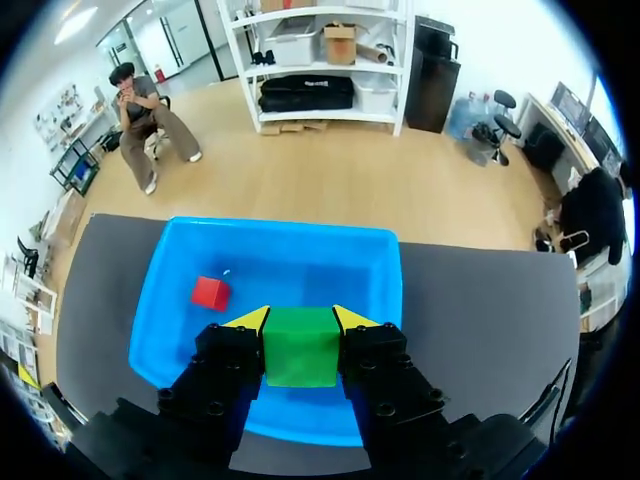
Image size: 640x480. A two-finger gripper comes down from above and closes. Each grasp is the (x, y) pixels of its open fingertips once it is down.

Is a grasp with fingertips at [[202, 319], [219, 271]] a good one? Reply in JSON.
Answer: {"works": true}

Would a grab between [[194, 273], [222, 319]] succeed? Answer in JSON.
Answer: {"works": false, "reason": "blocked"}

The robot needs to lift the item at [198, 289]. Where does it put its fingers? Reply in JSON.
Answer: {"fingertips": [[206, 317], [224, 274]]}

